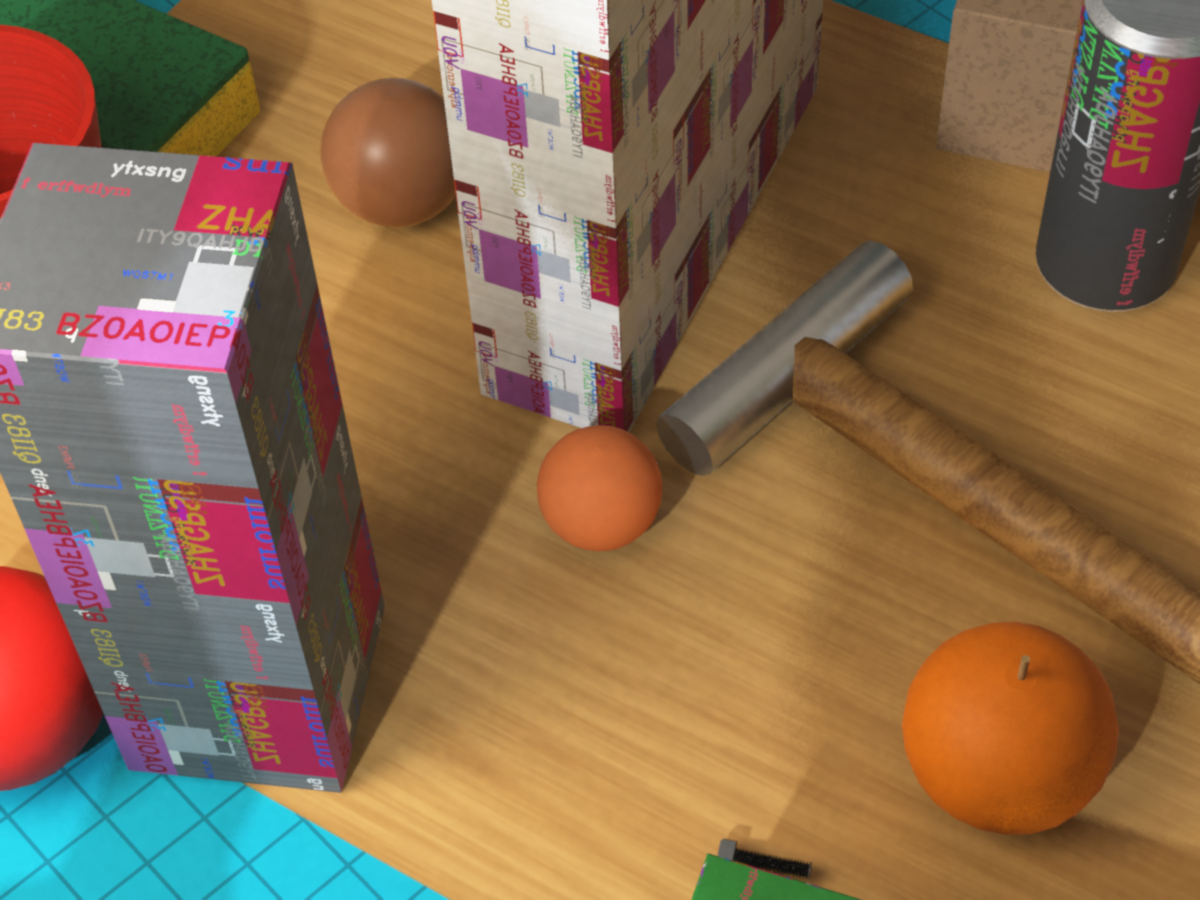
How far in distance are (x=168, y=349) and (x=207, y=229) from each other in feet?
0.131

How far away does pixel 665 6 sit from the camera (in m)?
0.655

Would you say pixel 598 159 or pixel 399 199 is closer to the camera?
pixel 598 159

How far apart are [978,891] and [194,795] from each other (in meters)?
0.250

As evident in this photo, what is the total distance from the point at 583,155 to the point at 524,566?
0.154 m

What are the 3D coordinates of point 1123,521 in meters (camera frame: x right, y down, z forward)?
(0.181, 0.025, 0.740)

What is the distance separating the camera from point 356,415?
780 millimetres

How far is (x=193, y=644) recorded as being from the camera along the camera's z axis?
0.623m

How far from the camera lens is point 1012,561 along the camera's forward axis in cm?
73.2

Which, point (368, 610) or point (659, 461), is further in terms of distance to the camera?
point (659, 461)

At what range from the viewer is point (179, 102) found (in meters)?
0.832

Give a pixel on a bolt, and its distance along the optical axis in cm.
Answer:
(763,861), 65.9 cm

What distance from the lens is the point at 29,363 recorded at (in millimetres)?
524

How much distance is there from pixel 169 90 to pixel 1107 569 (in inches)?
15.85

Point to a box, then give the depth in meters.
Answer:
[187, 459], 0.548 meters

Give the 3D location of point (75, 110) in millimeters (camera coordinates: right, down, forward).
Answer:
(-185, -119, 754)

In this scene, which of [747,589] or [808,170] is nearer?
[747,589]

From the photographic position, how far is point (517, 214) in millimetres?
694

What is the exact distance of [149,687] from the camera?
2.123ft
